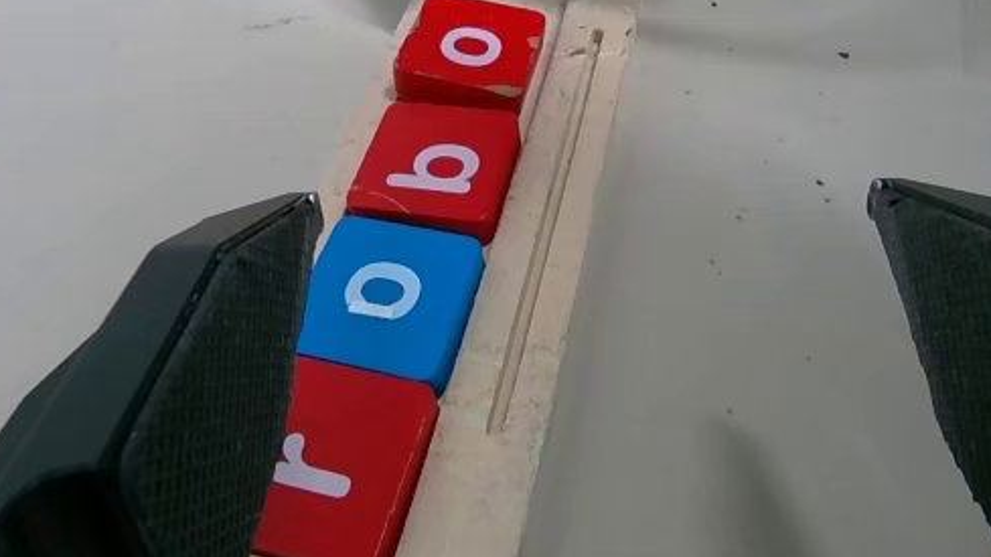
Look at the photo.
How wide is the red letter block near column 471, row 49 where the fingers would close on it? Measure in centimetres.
Roughly 3.0 cm.

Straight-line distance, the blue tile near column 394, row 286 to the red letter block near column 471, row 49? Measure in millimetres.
Roughly 62 mm.

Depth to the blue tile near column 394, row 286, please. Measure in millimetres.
Roughly 149 mm.

